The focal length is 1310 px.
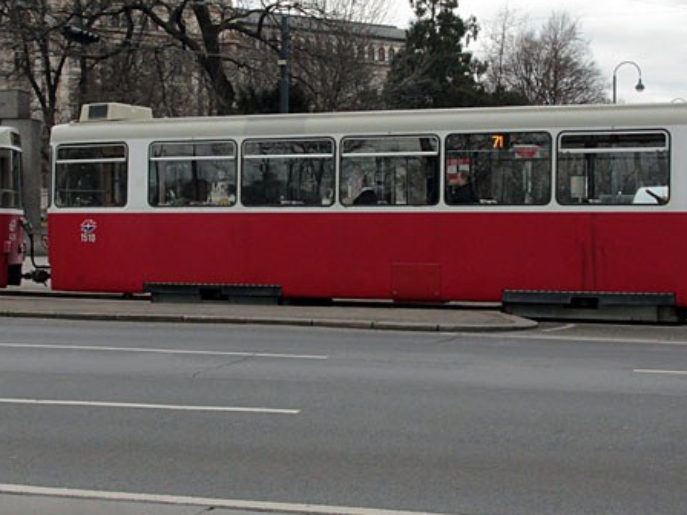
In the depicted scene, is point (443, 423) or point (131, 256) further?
point (131, 256)

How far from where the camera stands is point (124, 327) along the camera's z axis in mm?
18530

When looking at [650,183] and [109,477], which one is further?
[650,183]

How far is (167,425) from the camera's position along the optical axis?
10.1 meters

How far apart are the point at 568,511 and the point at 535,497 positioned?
35 centimetres

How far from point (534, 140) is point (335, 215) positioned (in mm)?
3517

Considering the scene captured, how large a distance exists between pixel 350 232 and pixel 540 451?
39.7 feet

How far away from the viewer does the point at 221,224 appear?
21749 millimetres

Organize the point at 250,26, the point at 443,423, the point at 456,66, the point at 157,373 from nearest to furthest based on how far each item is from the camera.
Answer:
the point at 443,423, the point at 157,373, the point at 250,26, the point at 456,66

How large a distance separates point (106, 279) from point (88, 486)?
14869mm

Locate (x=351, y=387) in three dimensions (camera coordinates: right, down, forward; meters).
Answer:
(0.08, 1.19, 12.04)

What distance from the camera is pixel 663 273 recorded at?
1899 cm

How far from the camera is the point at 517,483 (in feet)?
26.4

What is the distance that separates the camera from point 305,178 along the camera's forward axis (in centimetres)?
2115

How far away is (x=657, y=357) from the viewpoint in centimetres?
1465

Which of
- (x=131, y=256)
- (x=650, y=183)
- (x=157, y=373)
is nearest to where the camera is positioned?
(x=157, y=373)

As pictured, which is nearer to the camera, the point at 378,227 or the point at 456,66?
the point at 378,227

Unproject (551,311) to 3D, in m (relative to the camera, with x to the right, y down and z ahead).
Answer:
(3.20, 0.84, 20.05)

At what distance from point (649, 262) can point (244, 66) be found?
866 inches

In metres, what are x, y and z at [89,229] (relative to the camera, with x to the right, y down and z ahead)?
(-4.38, -0.49, 22.74)

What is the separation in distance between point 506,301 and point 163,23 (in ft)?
72.4

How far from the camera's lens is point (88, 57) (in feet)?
122

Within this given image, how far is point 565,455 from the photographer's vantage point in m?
8.87
